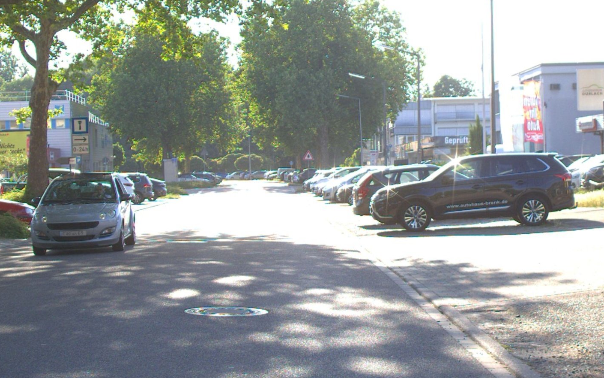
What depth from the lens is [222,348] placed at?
12.4m

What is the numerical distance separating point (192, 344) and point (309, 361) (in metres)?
1.47

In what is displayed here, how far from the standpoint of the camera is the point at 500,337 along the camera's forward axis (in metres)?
13.3

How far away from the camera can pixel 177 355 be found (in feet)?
39.6

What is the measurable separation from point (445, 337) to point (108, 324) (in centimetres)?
326

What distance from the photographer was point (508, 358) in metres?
11.9

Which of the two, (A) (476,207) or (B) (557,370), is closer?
(B) (557,370)

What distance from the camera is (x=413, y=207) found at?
3349 centimetres

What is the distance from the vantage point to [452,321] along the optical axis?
578 inches

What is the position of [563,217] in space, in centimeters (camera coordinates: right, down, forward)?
(588, 64, 3305)

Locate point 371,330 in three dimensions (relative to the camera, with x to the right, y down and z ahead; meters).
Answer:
(0.65, 1.32, 13.88)

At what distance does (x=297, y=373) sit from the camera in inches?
436

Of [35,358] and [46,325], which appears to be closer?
[35,358]

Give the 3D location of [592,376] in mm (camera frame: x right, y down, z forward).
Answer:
(2143, 1370, 10828)

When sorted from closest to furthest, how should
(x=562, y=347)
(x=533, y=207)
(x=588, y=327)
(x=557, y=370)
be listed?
(x=557, y=370)
(x=562, y=347)
(x=588, y=327)
(x=533, y=207)

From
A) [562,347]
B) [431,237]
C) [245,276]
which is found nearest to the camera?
[562,347]

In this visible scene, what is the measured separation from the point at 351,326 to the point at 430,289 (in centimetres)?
413

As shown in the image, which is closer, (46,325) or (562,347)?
(562,347)

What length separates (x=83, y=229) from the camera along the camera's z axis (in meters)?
27.0

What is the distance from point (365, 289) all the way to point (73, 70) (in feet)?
116

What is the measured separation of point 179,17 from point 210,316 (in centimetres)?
3814

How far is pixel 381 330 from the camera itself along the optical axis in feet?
45.5

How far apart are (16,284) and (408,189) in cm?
1540
